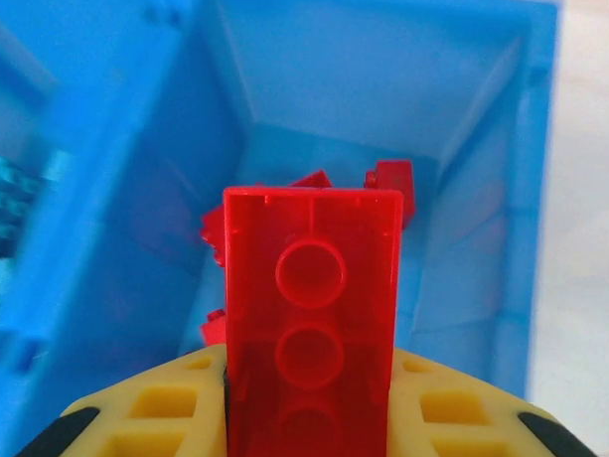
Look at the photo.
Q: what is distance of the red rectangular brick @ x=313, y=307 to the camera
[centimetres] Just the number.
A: 6.7
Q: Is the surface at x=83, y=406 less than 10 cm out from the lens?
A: Yes
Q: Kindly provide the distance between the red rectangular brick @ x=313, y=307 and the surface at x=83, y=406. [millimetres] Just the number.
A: 41
